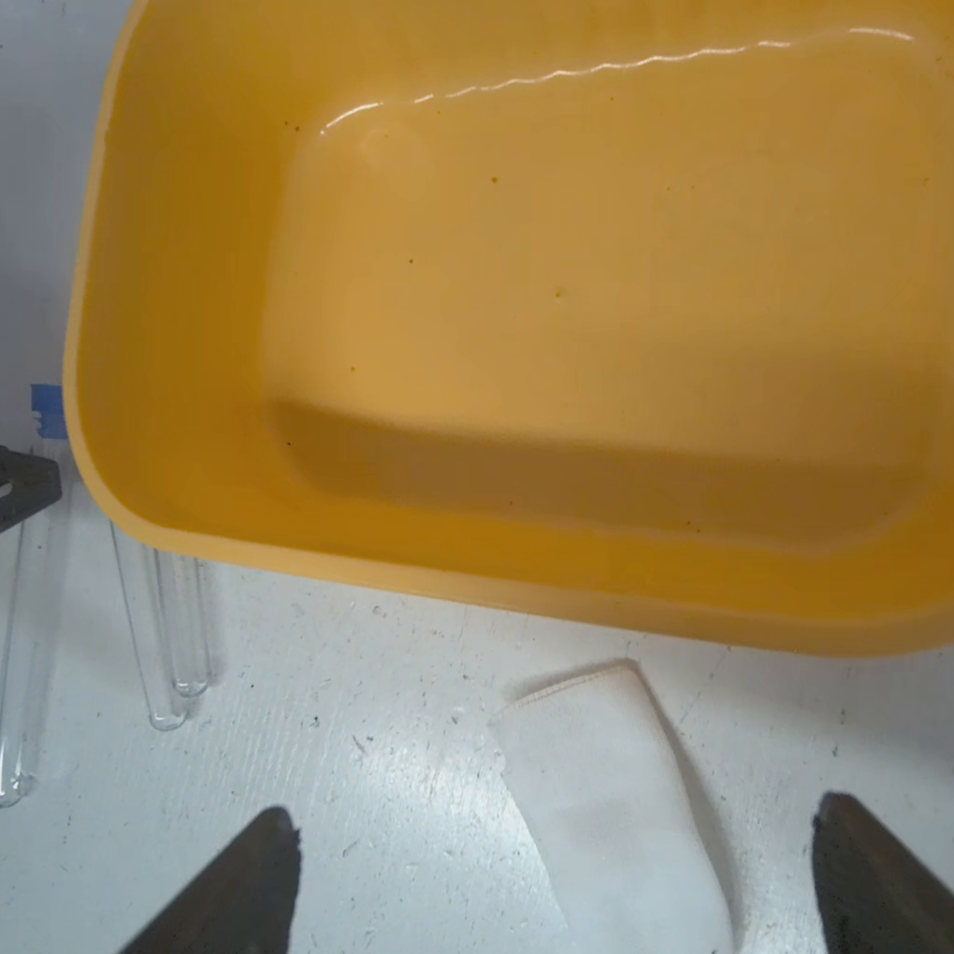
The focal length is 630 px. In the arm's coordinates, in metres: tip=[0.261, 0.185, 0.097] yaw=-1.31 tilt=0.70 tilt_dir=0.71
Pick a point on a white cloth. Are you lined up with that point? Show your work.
White cloth: at (612, 806)
Spot straight below the gripper: (621, 722)
Offset right in the image ≈ -0.003 m
Offset up in the image ≈ -0.021 m
Image right, in the arm's axes = (cos(yaw), sin(yaw)) = (cos(-1.31), sin(-1.31)) = (0.258, -0.966)
Image up, in the arm's axes = (-sin(yaw), cos(yaw)) = (0.966, 0.258)
Move = offset right × image right + offset up × image up = -0.003 × (0.258, -0.966) + (-0.021) × (0.966, 0.258) = (-0.021, -0.003) m
Target = tip + move = (0.261, 0.185) + (-0.021, -0.003) = (0.240, 0.182) m
Distance to move = √((-0.021)² + (-0.003)²) = 0.021 m
Lined up (within 0.02 m)? 0.021 ≥ 0.02, so no
